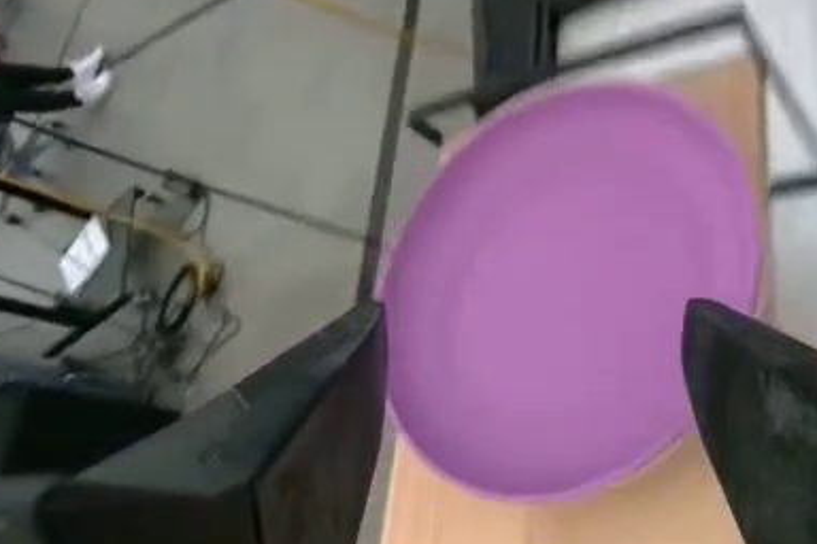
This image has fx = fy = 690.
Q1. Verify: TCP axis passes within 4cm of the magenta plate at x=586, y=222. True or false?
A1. False

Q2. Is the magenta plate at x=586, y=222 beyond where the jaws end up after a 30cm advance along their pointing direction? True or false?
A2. False

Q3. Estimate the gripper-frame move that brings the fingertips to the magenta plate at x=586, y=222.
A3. Right by 3.4cm, down by 5.4cm and forward by 19.1cm

